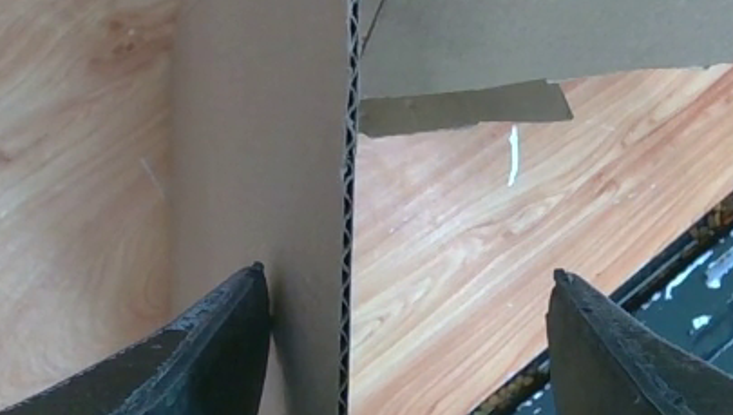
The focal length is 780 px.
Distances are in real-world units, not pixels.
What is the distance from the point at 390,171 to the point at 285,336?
0.288 meters

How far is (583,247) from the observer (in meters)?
0.466

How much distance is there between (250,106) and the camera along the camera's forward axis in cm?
17.2

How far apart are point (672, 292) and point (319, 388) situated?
42.5cm

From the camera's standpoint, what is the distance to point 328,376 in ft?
0.384

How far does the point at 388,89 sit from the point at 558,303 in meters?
0.075

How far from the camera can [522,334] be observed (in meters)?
0.460

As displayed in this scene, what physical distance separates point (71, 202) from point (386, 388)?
0.192 metres

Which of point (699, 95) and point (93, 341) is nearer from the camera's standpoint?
point (93, 341)

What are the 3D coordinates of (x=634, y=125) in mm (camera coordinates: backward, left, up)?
(-466, -163, 50)

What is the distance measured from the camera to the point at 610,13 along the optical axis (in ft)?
0.565

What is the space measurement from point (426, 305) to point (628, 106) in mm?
172

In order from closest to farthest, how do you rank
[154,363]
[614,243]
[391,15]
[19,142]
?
1. [154,363]
2. [391,15]
3. [19,142]
4. [614,243]

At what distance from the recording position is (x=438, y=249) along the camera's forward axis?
43.6cm

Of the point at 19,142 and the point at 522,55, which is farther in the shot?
the point at 19,142

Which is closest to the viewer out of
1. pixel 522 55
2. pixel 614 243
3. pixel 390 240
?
pixel 522 55

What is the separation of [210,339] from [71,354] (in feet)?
1.002

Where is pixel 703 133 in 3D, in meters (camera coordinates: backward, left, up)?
(-0.482, -0.214, 0.047)

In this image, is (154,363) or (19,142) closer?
(154,363)

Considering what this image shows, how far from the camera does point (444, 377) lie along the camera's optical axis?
1.468 feet

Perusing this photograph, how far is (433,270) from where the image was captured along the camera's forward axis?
43.7cm

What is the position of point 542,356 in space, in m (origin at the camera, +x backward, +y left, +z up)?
(-0.481, -0.109, -0.092)

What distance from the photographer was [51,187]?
1.215ft
